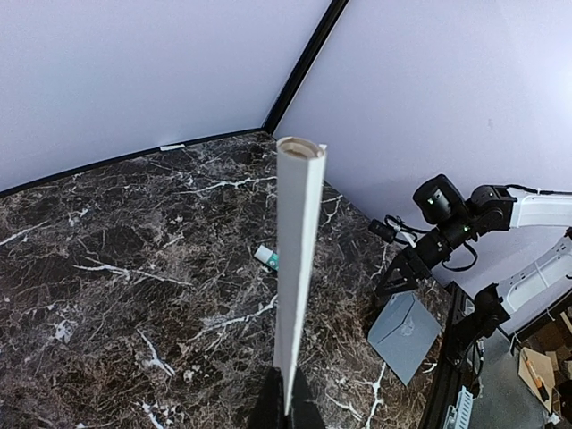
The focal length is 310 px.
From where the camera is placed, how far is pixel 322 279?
54.5 centimetres

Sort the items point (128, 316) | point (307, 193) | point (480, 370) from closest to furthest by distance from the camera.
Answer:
1. point (307, 193)
2. point (128, 316)
3. point (480, 370)

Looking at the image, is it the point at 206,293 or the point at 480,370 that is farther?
the point at 480,370

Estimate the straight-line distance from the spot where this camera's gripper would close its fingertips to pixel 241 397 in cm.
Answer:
29.2

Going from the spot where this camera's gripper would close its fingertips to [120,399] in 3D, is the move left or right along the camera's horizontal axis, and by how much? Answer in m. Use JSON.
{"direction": "left", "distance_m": 0.174}

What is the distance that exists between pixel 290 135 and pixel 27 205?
75.0 centimetres

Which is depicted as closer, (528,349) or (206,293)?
(206,293)

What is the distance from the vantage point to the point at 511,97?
545mm

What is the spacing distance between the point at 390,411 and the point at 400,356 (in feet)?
0.383

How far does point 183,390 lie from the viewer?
11.95 inches

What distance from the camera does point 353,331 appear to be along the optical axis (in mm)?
486

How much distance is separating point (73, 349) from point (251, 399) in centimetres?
22.1

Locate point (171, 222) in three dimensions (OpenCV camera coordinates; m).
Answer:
(-0.174, 0.010, 0.478)

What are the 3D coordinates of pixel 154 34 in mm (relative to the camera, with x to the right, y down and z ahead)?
(-205, -298, 416)

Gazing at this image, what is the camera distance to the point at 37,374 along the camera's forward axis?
227 mm

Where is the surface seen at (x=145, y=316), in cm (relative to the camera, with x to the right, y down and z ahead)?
(-16.7, 12.6, 34.7)

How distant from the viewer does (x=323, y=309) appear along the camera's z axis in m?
0.492

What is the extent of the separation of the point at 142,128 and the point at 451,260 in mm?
836

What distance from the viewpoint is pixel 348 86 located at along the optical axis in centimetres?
77.8

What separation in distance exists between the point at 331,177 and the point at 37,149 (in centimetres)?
75.2

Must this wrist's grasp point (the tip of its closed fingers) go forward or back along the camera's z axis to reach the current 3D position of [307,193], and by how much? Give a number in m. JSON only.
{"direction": "back", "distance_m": 0.041}

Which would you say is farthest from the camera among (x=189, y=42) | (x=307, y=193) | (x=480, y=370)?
(x=480, y=370)

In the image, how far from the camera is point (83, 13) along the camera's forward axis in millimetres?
295

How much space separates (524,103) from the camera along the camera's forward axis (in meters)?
0.530

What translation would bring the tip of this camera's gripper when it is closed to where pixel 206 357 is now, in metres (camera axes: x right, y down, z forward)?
(-0.092, 0.122, 0.254)

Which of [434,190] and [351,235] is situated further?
[351,235]

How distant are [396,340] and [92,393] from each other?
49.4 cm
